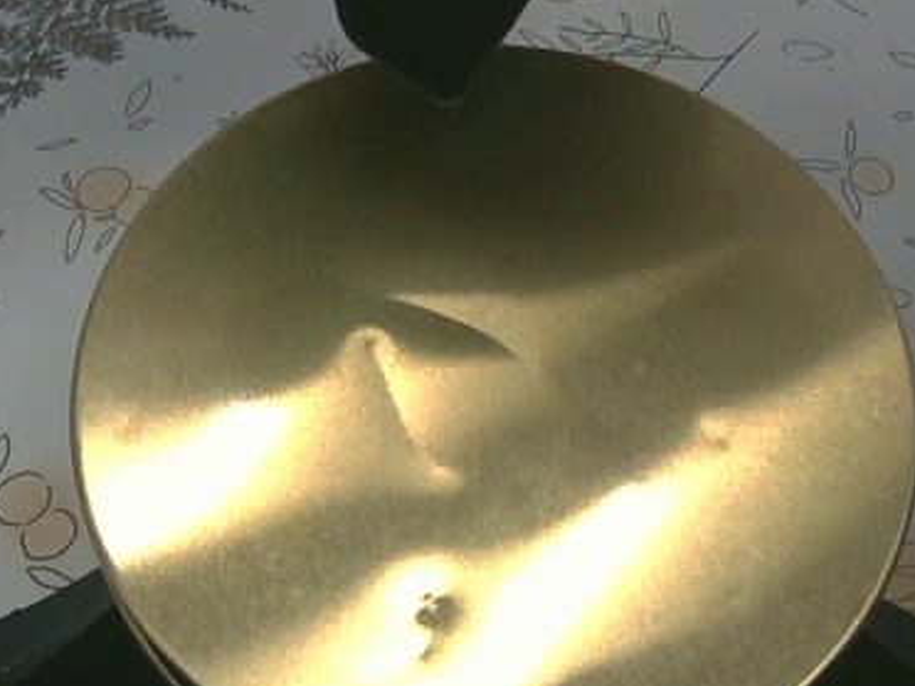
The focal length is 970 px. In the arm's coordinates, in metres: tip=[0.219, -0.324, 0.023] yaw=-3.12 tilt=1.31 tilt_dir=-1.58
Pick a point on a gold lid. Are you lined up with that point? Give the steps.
Gold lid: at (499, 415)
Where the gripper would land if lowered straight down: (474, 553)
Gap right in the image ≈ -0.003 m
Gap up in the image ≈ -0.006 m, ignoring height (the point only appears above the landing spot because of the viewpoint)
Image right, in the arm's axes = (cos(yaw), sin(yaw)) = (cos(-3.12), sin(-3.12)) = (-1.000, -0.022)
Image up, in the arm's axes = (-sin(yaw), cos(yaw)) = (0.022, -1.000)
Move = gap right × image right + gap up × image up = -0.003 × (-1.000, -0.022) + (-0.006) × (0.022, -1.000) = (0.003, 0.006) m
Target = tip + move = (0.219, -0.324) + (0.003, 0.006) = (0.222, -0.318) m
Length of the move = √(0.003² + 0.006²) = 0.007 m
Lined up (within 0.02 m)? 0.007 < 0.02, so yes
